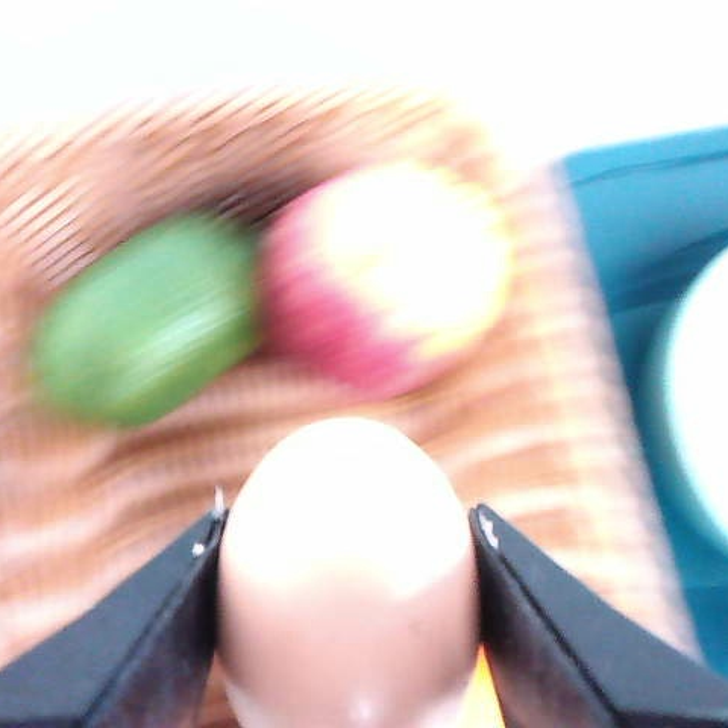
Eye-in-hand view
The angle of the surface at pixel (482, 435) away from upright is 25 deg.
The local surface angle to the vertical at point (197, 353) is 27 deg.
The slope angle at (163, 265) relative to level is 17 deg.
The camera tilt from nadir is 16 deg.
